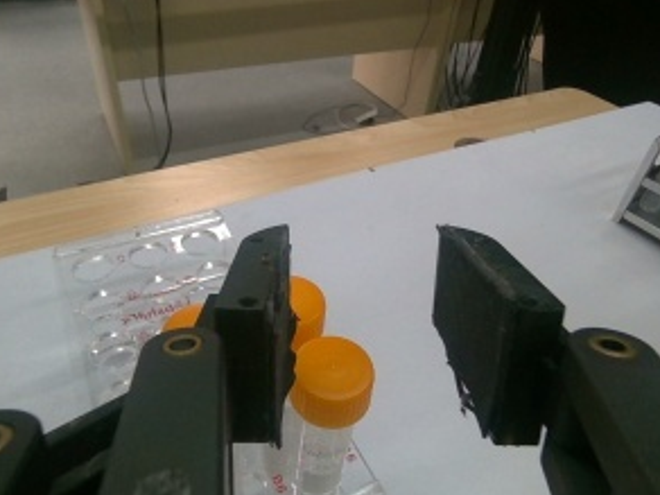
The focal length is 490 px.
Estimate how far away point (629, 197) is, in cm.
37.1
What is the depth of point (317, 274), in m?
0.322
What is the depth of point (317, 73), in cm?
240.2
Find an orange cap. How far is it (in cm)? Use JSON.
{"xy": [333, 367], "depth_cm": 11.9}
